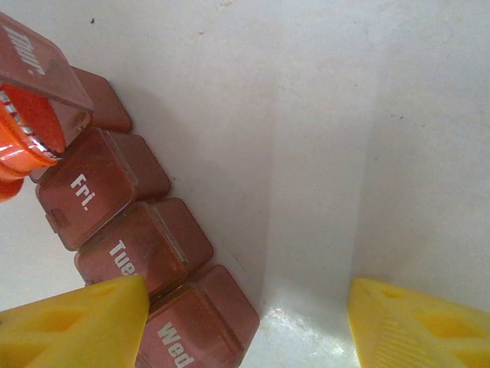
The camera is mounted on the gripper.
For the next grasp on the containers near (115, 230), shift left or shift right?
left

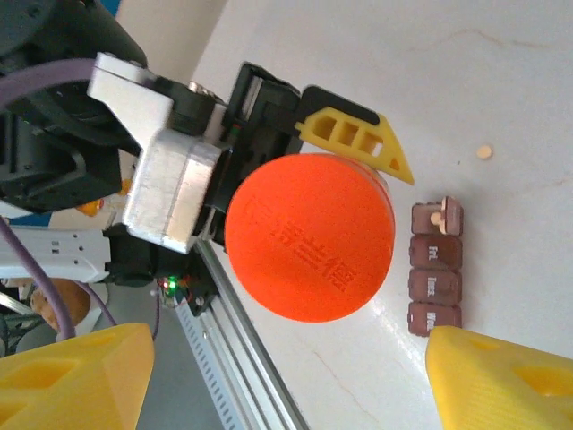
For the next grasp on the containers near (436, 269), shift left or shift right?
right

